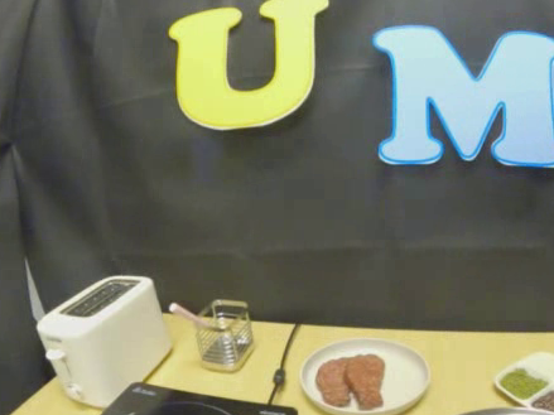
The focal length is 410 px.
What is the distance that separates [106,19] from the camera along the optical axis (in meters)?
0.837

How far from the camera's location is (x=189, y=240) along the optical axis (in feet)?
2.823

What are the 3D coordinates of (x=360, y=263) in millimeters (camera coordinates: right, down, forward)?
(160, 121, 759)

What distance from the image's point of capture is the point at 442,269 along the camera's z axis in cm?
71.3

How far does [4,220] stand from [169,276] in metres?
0.485

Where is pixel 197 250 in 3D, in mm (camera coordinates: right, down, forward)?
(-173, 100, 859)

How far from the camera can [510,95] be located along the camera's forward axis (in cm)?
62.2

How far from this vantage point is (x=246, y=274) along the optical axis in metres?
0.835

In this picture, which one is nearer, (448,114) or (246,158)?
(448,114)

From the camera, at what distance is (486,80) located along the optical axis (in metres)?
0.631

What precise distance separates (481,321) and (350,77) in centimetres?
60.0

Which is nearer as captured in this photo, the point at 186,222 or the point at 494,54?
the point at 494,54

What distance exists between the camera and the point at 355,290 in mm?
771

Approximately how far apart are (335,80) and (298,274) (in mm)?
437

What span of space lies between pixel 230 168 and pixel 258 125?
0.367 ft

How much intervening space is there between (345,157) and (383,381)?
1.490 feet

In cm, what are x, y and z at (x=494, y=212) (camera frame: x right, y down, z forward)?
(39.5, -0.2, 66.6)

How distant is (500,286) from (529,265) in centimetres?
7.7

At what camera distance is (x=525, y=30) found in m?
0.590

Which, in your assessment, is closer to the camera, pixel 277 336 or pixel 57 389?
pixel 57 389

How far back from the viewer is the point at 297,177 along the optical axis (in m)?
0.768
